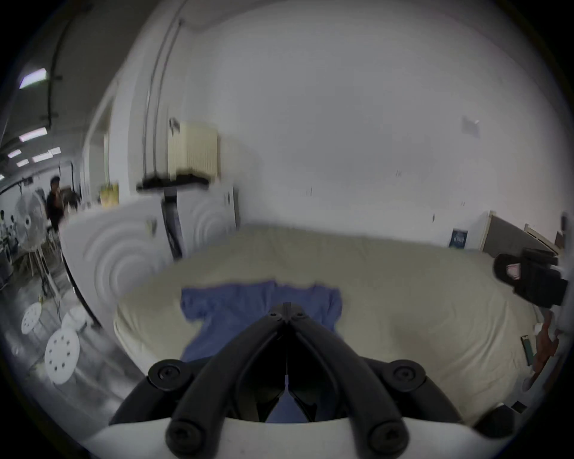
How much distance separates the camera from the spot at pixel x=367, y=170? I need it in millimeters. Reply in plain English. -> From the lens, the spot at pixel x=367, y=170 is about 1051 millimeters away.
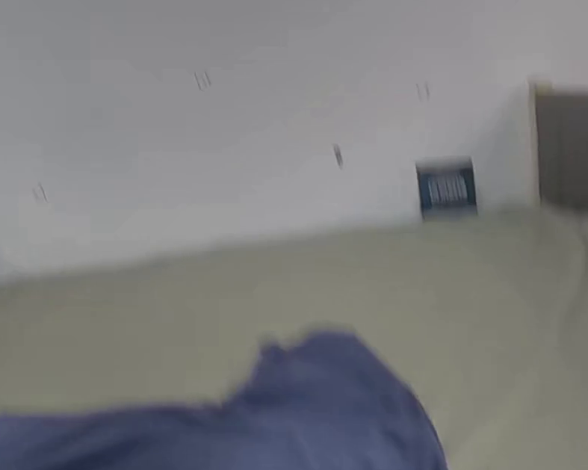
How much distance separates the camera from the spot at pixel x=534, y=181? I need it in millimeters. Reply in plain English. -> From the lens, the spot at pixel x=534, y=181 is about 1184 millimeters away.
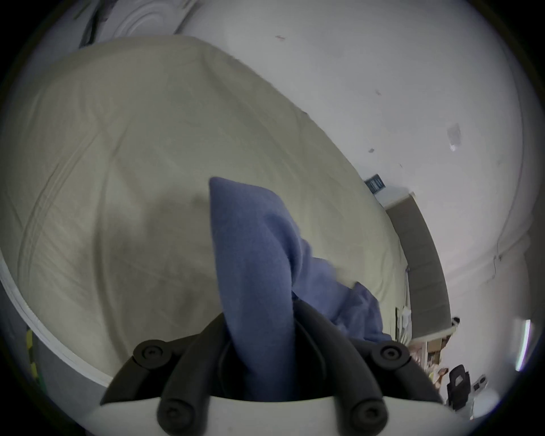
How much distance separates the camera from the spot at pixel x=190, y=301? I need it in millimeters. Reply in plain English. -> From the lens, the spot at pixel x=190, y=301 is about 131 millimeters away.
